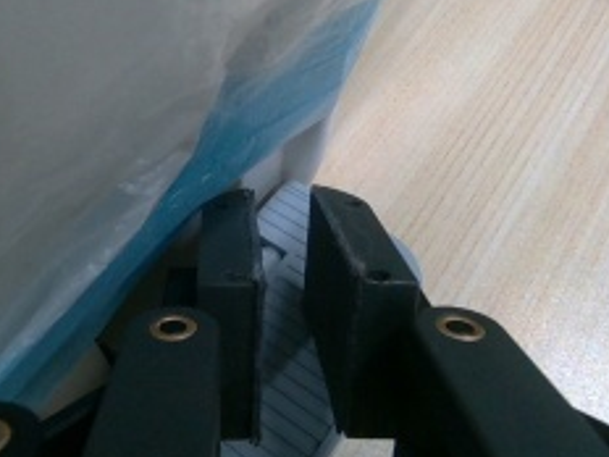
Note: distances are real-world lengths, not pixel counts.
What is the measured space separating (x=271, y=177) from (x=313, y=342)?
40mm

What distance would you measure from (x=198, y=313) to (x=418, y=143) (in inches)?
3.88

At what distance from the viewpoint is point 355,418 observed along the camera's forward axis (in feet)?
0.258

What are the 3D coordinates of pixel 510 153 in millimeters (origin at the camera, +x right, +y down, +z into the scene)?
(52, -19, 152)

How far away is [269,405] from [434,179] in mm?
79

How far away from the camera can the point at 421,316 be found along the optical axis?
73 mm

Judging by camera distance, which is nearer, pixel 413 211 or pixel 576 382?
pixel 576 382

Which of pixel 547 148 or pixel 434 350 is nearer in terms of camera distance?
pixel 434 350

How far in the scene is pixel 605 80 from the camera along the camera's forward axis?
0.169m

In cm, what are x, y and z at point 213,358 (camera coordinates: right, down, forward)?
(-1.0, 1.4, 6.3)

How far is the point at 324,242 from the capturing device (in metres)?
0.090

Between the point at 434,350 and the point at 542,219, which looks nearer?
the point at 434,350

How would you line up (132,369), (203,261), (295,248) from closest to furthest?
(132,369) → (203,261) → (295,248)

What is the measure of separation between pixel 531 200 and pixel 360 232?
0.242ft

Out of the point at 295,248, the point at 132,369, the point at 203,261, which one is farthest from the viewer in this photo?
the point at 295,248

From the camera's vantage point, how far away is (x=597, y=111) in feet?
0.531

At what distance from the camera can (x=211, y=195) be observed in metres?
0.098

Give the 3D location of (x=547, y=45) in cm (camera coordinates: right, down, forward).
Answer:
(7.1, -5.5, 17.7)

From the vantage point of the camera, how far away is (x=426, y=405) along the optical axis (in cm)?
6.5

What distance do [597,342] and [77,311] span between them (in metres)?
0.102

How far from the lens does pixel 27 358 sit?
0.278 feet

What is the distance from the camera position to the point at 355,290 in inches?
2.91

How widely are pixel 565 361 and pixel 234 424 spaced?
2.93 inches
